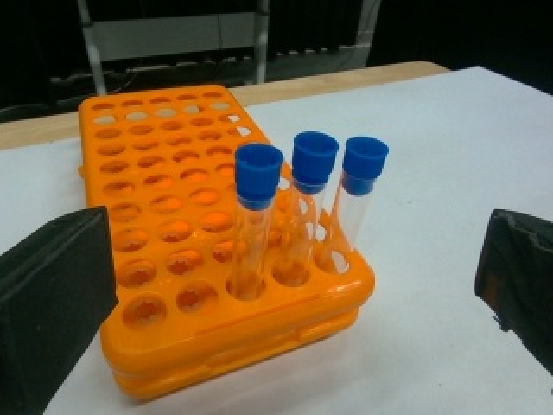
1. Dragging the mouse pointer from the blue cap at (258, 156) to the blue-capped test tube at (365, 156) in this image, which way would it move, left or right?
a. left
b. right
b
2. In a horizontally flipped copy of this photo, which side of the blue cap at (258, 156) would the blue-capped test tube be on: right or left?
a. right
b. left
b
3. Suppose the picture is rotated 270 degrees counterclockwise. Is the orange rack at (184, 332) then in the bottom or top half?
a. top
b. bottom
a
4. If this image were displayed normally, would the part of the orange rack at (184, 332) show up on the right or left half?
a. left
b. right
a
